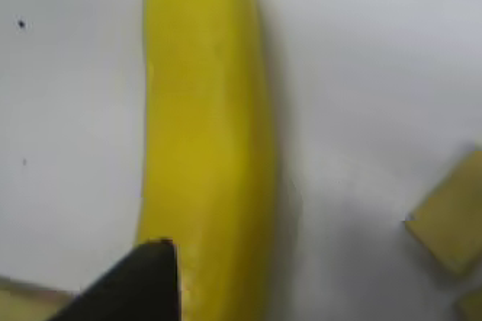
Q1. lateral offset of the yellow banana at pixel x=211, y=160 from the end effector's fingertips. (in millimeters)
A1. I'd say 34mm to the left.

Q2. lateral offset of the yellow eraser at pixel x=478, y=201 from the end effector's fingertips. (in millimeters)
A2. I'd say 37mm to the right.

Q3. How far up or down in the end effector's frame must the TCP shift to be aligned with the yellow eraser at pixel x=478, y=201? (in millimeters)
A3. Shift 25mm down.

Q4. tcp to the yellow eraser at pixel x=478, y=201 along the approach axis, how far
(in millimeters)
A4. Still 75mm.

